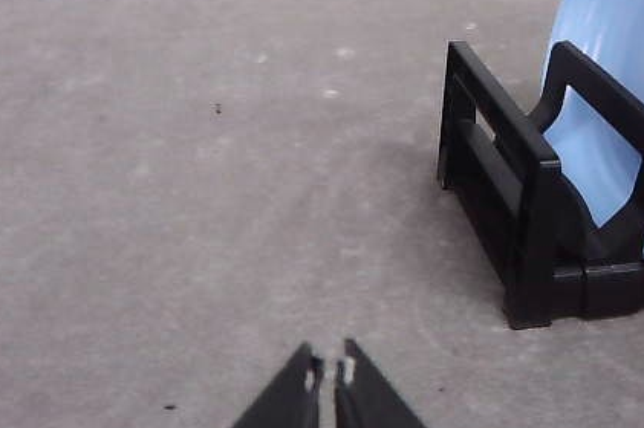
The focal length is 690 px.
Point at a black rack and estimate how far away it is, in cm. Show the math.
Pixel: (563, 266)
Endpoints: (600, 68), (630, 312)
Span in pixels = √((630 - 600)² + (312 - 68)²) = 246 px
Physical span ≈ 10.6 cm
Distance from the camera = focal length × physical span / span in pixels = 690 × 10.6 / 246 = 29.7 cm
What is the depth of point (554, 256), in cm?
27.0
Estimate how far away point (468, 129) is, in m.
0.342
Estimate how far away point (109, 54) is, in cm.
55.5
